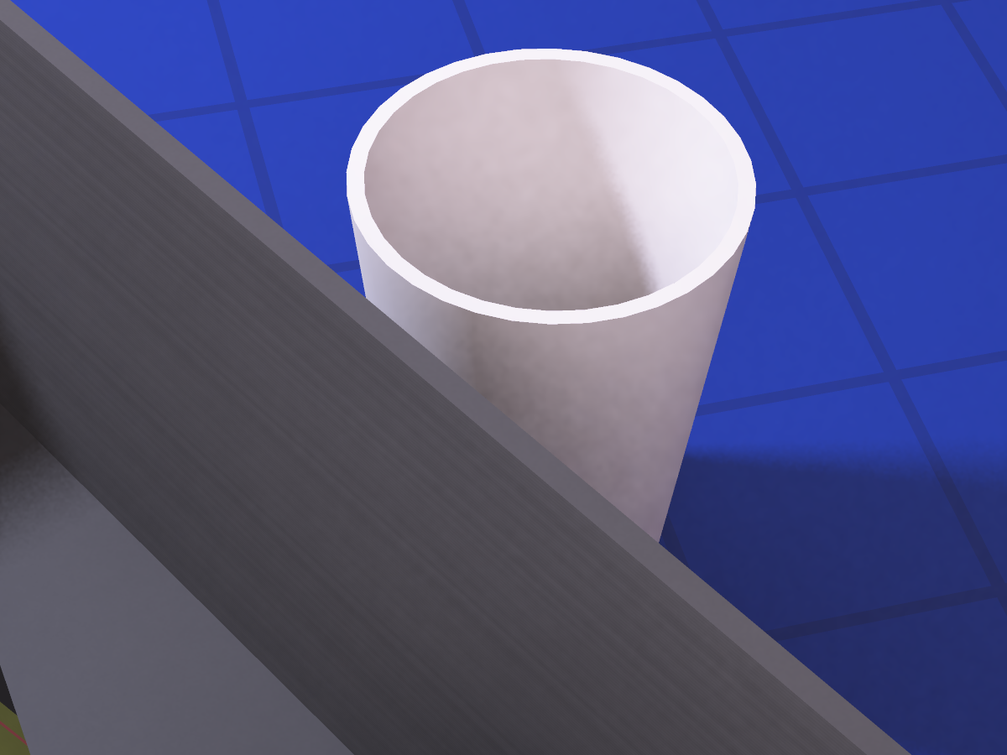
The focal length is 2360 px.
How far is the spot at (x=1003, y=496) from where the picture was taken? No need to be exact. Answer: 482 mm
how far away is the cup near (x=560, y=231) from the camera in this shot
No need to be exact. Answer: 448 mm
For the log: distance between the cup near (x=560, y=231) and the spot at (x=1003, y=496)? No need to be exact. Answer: 110 mm
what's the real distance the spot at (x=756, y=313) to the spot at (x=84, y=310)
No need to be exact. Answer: 159 mm
